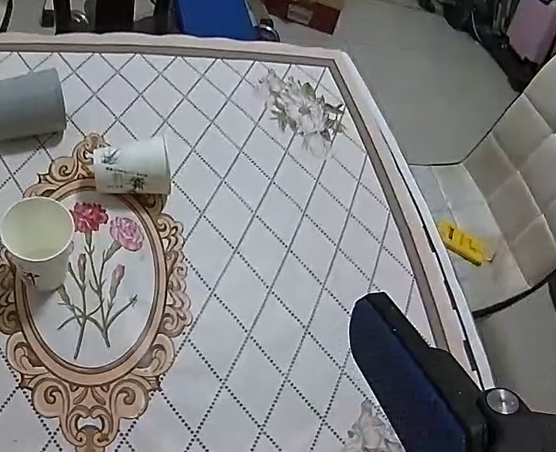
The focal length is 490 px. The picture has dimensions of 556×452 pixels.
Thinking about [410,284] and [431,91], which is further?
[431,91]

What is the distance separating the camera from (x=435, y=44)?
2.521 meters

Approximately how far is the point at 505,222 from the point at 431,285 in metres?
0.634

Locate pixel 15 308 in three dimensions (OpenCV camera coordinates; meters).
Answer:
(-0.261, 0.092, 0.443)

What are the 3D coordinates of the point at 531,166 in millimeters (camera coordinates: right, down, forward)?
(621, -115, 1058)

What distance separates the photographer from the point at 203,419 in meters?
0.445

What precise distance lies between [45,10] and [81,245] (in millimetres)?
1722

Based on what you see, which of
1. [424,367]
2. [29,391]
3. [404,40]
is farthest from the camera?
[404,40]

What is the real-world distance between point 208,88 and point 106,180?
263 millimetres

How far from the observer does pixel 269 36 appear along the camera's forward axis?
1.905 metres

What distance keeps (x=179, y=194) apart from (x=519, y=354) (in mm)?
1290

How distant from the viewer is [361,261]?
0.610m

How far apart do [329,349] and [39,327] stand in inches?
12.06

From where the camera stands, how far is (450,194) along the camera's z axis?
1163 millimetres

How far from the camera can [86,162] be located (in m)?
0.570

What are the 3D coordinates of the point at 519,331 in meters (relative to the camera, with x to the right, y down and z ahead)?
(0.801, 0.355, 1.433)

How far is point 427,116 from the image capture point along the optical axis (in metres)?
2.063

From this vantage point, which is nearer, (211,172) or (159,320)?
(159,320)

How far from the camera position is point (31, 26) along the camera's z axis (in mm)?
1707

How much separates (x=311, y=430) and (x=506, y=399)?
419mm

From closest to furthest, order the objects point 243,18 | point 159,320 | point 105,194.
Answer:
point 159,320, point 105,194, point 243,18

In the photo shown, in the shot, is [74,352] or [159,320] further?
[159,320]

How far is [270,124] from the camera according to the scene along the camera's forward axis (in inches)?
27.72
